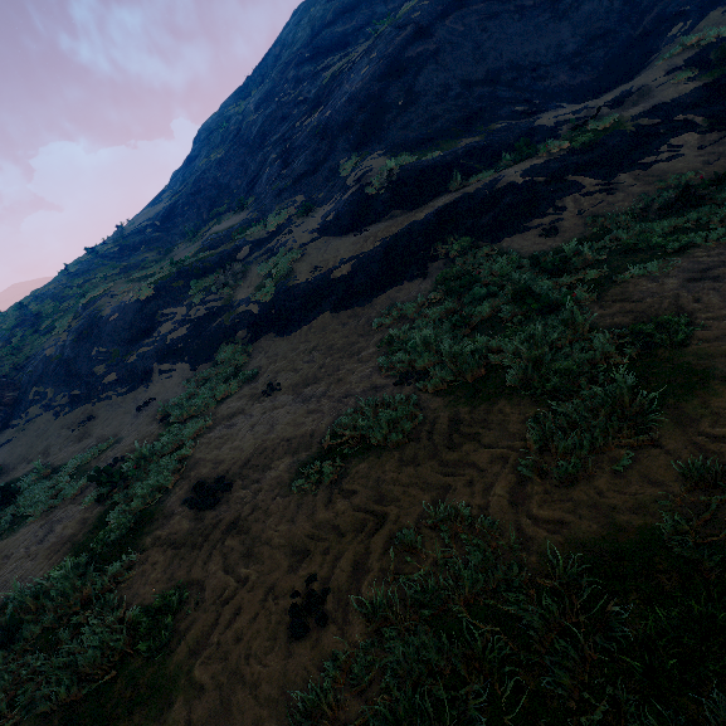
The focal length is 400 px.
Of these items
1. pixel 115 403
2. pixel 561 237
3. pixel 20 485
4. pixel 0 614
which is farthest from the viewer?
pixel 115 403

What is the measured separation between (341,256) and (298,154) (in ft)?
33.8

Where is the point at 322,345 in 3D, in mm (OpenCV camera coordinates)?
(-974, -413, 9609)

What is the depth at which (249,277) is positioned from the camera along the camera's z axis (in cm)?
1469

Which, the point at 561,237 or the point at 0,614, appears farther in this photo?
the point at 561,237

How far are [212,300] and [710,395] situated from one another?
1434cm

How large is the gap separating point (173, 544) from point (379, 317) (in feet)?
20.2

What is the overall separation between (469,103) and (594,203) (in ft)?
28.5

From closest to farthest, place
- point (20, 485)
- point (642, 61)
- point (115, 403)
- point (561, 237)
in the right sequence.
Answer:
point (561, 237) → point (20, 485) → point (115, 403) → point (642, 61)

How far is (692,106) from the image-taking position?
405 inches

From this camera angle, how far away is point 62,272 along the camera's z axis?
83.6 feet

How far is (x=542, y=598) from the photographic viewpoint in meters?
2.22

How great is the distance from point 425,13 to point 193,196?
1774 cm

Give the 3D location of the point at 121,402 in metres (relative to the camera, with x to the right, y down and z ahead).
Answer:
(-7.94, 1.29, 12.96)

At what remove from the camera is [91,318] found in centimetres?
1736

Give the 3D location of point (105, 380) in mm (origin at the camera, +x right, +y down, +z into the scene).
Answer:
(-9344, 646, 14296)

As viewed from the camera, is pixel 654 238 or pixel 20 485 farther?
pixel 20 485

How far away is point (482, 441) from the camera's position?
401cm

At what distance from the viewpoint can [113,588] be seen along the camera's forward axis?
4.16 meters

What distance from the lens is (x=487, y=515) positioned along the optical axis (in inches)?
124

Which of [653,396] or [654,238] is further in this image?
[654,238]

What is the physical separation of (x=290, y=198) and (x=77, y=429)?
12404 mm

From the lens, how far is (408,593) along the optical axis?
255 cm
